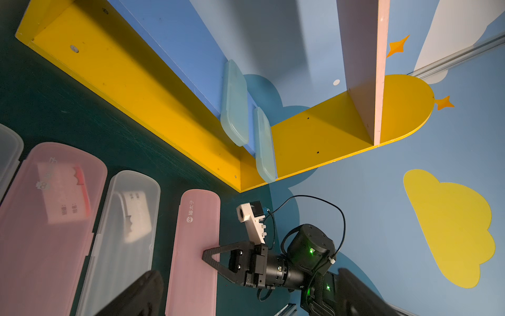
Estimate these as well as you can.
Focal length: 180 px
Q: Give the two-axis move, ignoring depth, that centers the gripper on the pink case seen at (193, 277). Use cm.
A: Left 9.0 cm and down 18.4 cm.
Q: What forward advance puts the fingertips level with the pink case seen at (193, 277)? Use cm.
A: 12.2 cm.
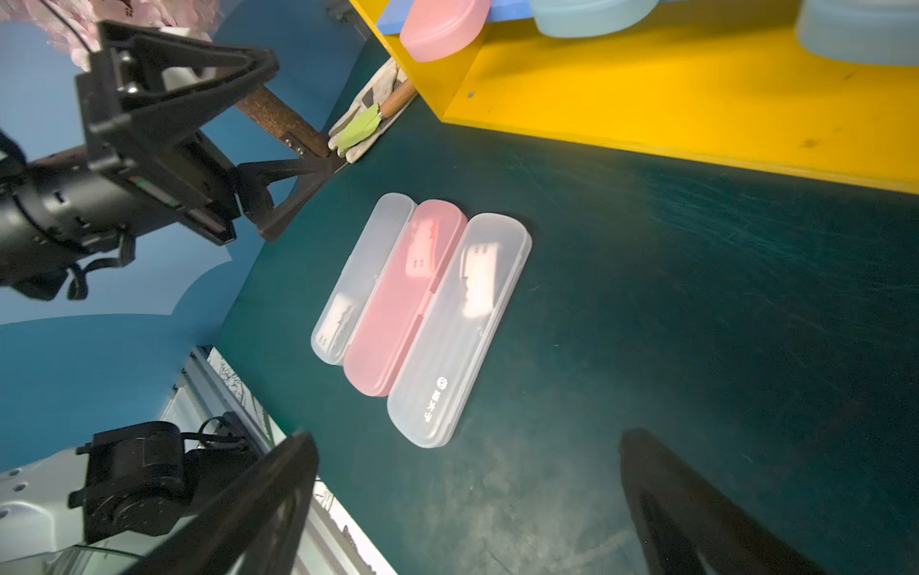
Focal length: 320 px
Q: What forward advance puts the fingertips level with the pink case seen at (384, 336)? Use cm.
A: 22.8 cm.
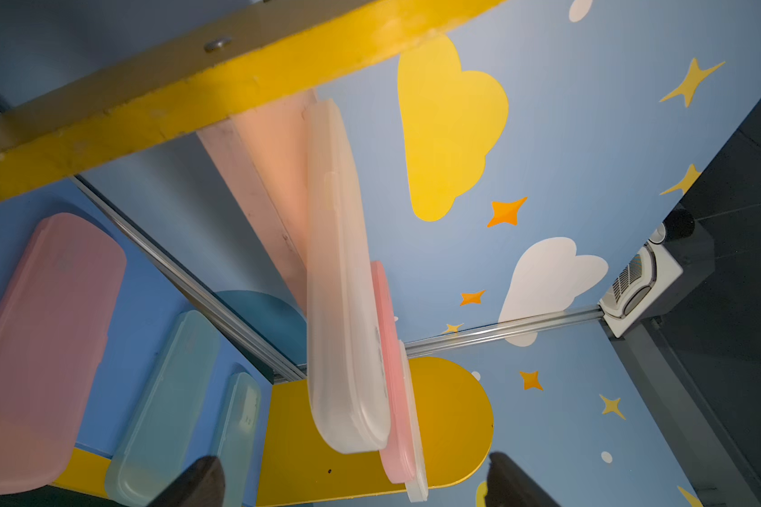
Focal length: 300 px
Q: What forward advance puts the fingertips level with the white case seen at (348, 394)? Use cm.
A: 2.2 cm.
